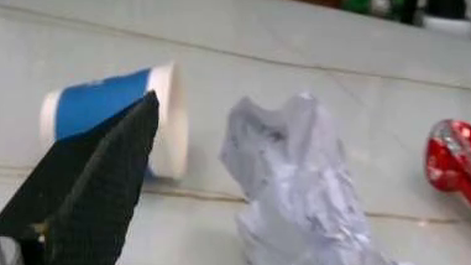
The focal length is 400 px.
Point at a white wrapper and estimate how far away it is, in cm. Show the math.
Pixel: (312, 255)
Edges: (245, 249), (353, 193)
Size in the image = √((353 - 245)² + (249 - 193)²) = 122 px
Actual size ≈ 8.2 cm
Distance = focal length · actual size / size in the image = 400 · 8.2 / 122 = 26.9 cm
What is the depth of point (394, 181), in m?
0.42
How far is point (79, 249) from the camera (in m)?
0.08
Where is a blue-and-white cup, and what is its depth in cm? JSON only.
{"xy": [76, 109], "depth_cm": 35.3}
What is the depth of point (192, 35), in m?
0.70
